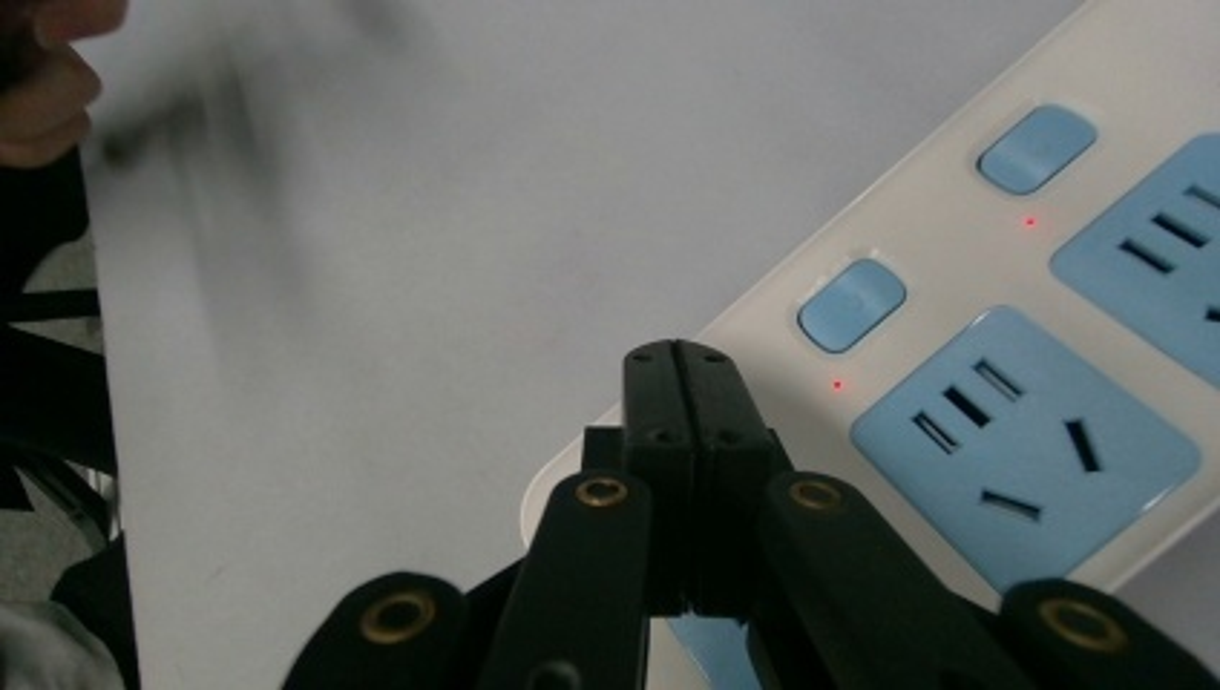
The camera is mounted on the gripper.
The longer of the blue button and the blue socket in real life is the blue socket.
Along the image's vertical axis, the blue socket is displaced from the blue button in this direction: down.
